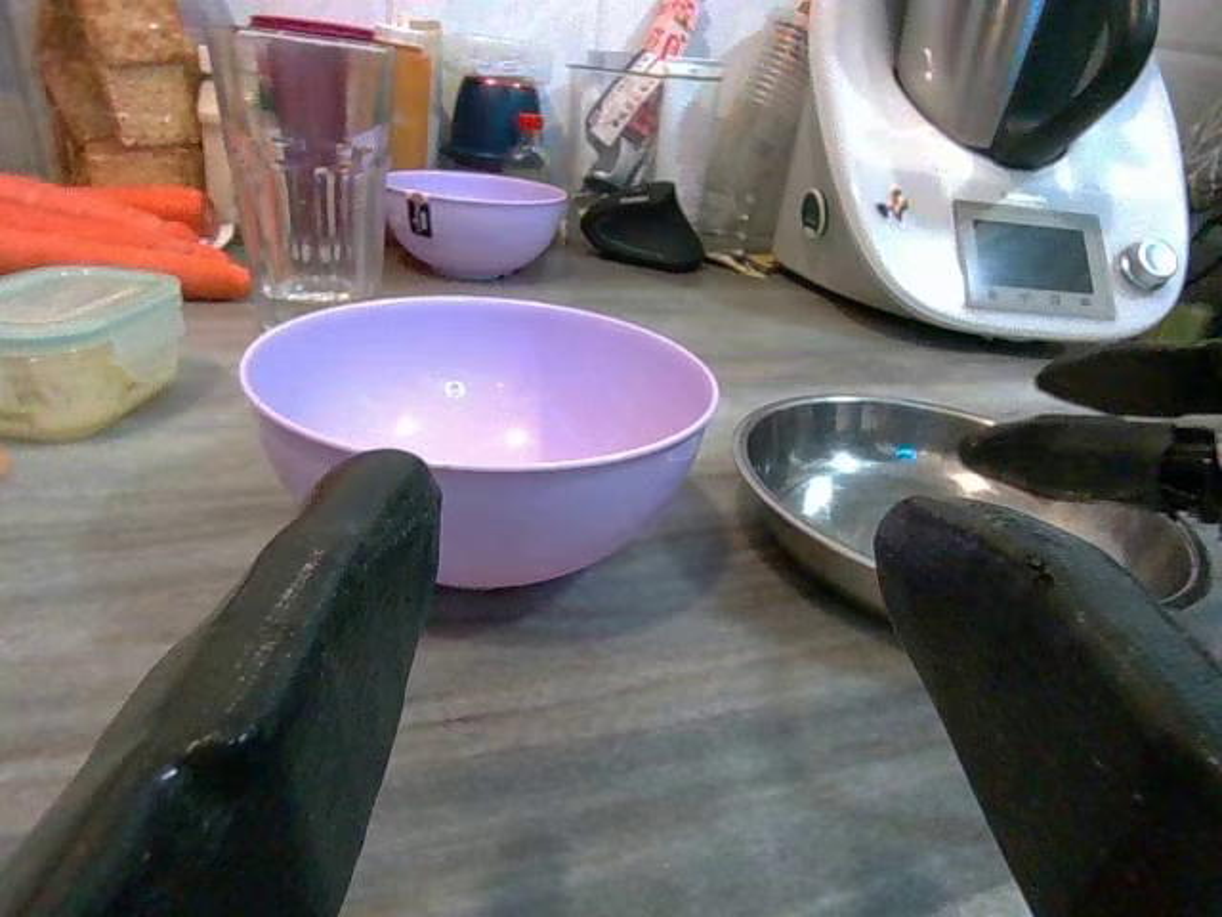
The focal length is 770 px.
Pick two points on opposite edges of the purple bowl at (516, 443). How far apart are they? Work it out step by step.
Real size ≈ 11.5 cm
Opposite edges: (264, 443), (699, 443)
Size in pixels = 699 - 264 = 435 px
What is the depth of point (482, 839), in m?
0.16
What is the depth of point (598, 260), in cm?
67.5
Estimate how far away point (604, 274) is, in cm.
62.9
